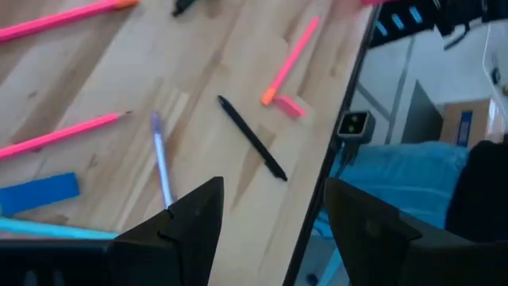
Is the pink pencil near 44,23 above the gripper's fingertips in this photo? Yes.
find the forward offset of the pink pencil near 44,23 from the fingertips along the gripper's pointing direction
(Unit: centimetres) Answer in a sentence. Looking down the gripper's axis, the fingertips are behind the pink pencil near 44,23 by 14 cm.
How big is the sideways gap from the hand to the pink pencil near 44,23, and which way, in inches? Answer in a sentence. The side offset from the fingertips to the pink pencil near 44,23 works out to 7 in to the left.
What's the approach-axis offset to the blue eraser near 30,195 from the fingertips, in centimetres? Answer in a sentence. Projected onto the approach axis, the distance from the fingertips to the blue eraser near 30,195 comes to 8 cm.
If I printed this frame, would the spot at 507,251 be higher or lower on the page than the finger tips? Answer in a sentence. The spot at 507,251 is lower in the frame.
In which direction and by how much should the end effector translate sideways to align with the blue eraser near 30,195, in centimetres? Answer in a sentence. Compared with the fingertips, the blue eraser near 30,195 sits off to the side by 19 cm to the left.
